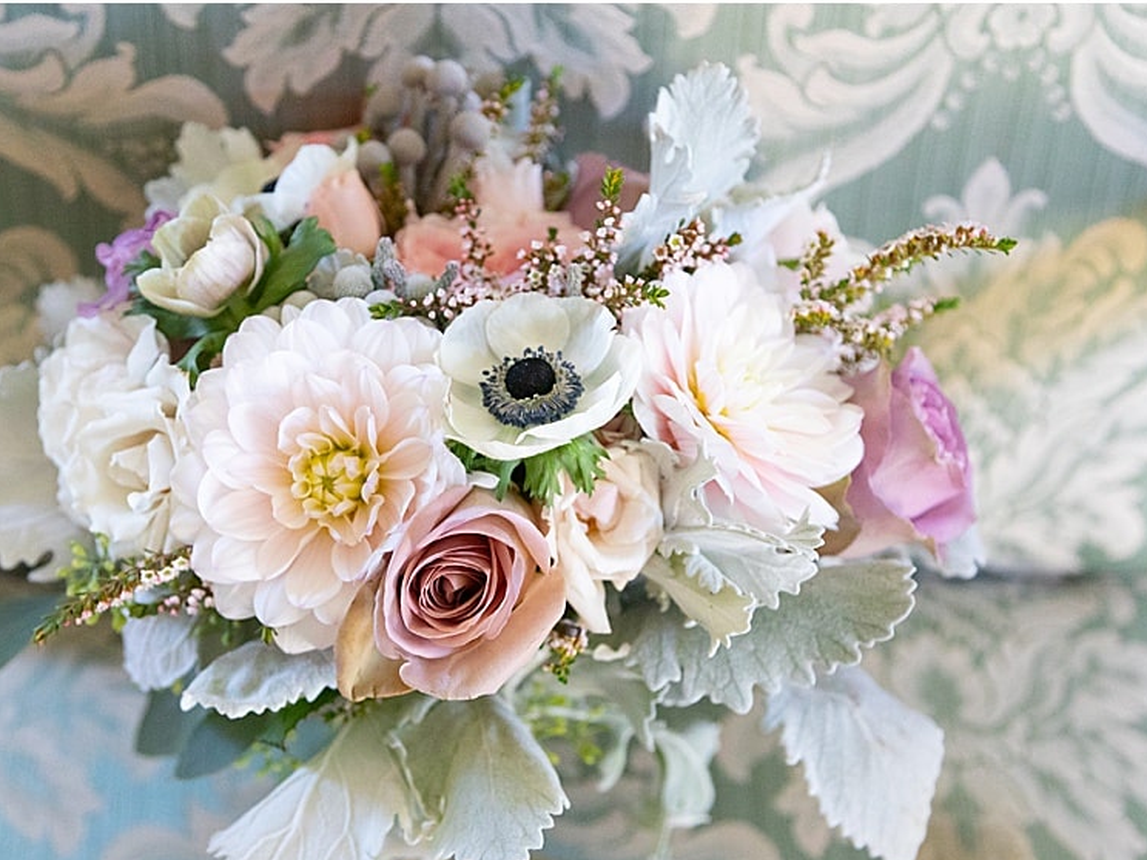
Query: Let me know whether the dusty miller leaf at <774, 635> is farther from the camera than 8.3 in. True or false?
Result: true
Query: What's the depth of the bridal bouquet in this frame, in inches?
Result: 18.4
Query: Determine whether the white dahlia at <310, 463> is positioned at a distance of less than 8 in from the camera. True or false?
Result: false
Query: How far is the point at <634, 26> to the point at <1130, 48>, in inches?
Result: 7.6
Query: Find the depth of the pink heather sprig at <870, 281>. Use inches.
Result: 20.1
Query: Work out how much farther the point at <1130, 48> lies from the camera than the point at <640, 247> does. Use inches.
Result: 5.0
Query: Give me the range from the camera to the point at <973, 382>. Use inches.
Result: 27.7
